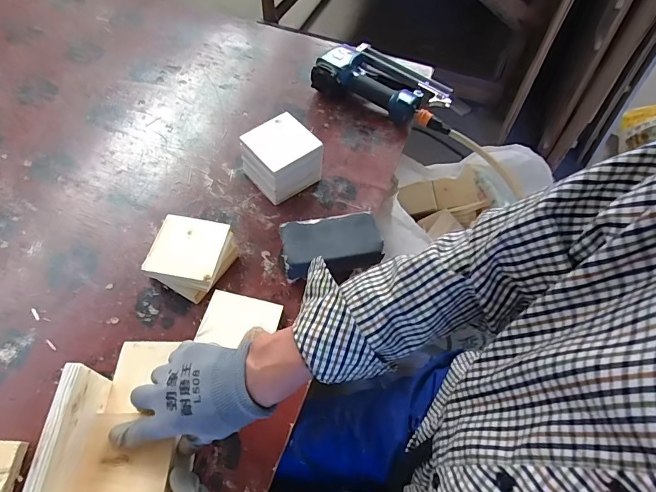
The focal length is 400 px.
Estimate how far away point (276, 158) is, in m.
0.584
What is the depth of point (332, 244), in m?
0.549
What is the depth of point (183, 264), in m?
0.532
